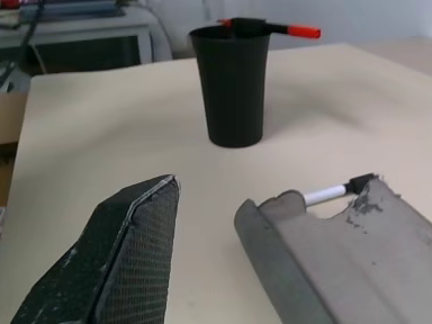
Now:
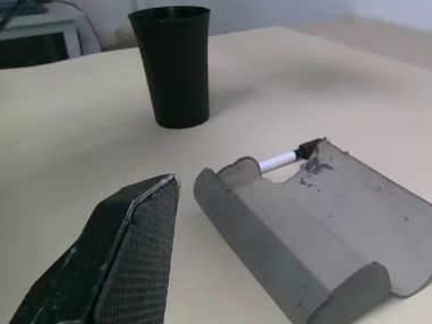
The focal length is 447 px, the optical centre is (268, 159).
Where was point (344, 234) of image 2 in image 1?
[387, 287]
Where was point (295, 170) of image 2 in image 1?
[343, 206]
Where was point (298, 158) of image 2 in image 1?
[348, 192]
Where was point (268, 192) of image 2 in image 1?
[311, 230]
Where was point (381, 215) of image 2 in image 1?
[430, 272]
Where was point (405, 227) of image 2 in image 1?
out of view
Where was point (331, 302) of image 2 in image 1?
out of view
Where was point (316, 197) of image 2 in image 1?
[362, 240]
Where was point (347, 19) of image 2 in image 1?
[417, 40]
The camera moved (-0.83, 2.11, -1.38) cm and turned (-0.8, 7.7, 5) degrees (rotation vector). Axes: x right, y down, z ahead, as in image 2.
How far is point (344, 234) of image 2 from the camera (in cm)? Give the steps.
Same point in image 1: (387, 287)
Lens distortion: small
Without the rotation = (387, 287) rotated by (0.8, -7.7, -5) degrees = (334, 269)
Disparity in y = 269 - 234 = 35 px
Pixels from centre = 269 - 159 = 110 px
Depth = (focal length × move down - pixels from centre × move ahead) / disparity = (447 × 2.11 - 110 × (-1.38)) / 35 = (943.17 - (-151.8)) / 35 = 1094.97 / 35 = 31.3 cm
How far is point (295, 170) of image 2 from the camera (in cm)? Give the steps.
Same point in image 1: (343, 206)
Lens distortion: small
Without the rotation = (343, 206) rotated by (0.8, -7.7, -5) degrees = (286, 195)
Disparity in y = 195 - 170 = 25 px
Pixels from centre = 195 - 159 = 36 px
Depth = (focal length × move down - pixels from centre × move ahead) / disparity = (447 × 2.11 - 36 × (-1.38)) / 25 = (943.17 - (-49.68)) / 25 = 992.85 / 25 = 39.7 cm
